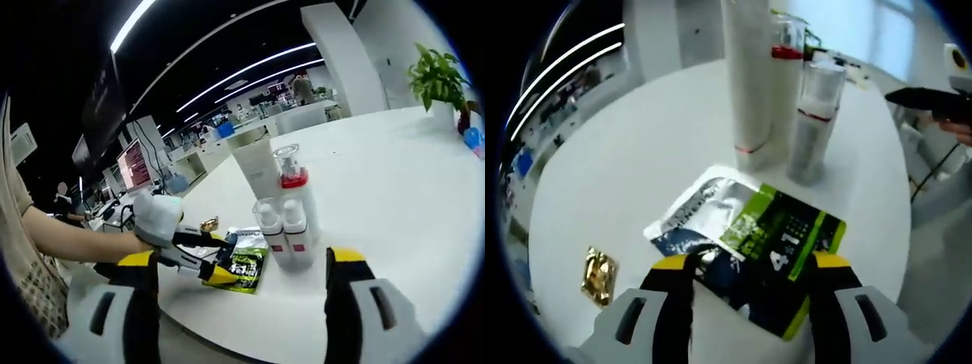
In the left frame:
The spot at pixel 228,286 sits 8.9 inches from the camera.
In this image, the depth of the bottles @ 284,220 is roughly 7.3 inches.
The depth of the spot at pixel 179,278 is 11.2 inches.
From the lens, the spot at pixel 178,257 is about 8.1 inches away.
